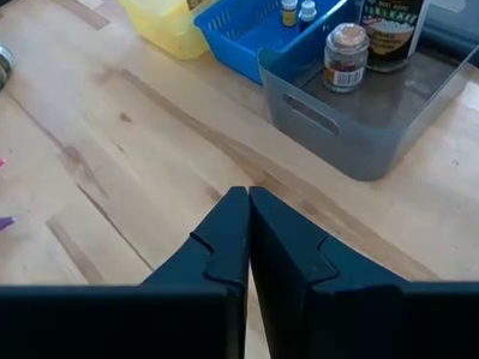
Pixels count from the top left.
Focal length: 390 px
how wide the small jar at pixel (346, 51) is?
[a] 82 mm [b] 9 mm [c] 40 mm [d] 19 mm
c
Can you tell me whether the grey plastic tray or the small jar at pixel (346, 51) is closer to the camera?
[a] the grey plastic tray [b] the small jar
a
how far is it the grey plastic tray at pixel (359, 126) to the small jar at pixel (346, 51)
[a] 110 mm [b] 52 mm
a
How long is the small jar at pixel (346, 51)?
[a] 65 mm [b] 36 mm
a
